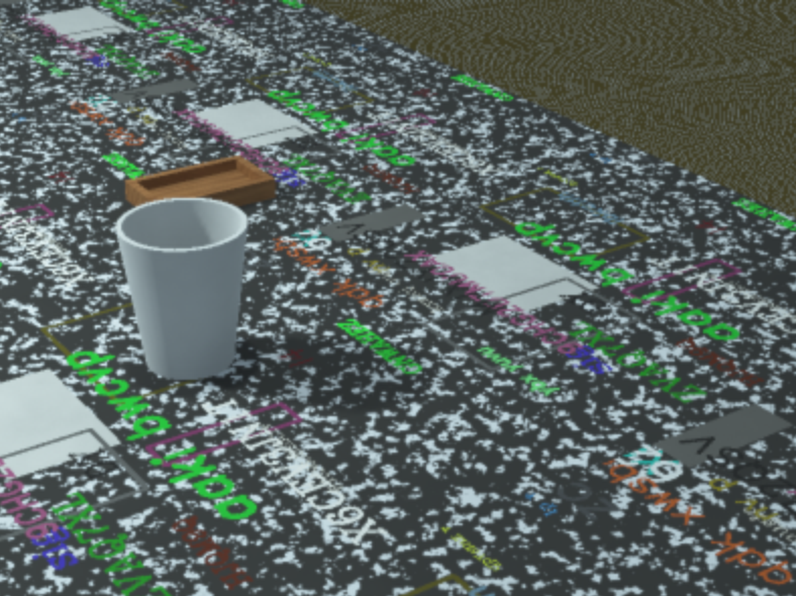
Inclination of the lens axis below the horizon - 27 deg
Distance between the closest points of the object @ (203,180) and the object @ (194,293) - 15.8 cm
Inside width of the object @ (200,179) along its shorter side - 4.1 cm
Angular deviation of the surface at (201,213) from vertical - 8 deg
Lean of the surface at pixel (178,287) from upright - 7 deg
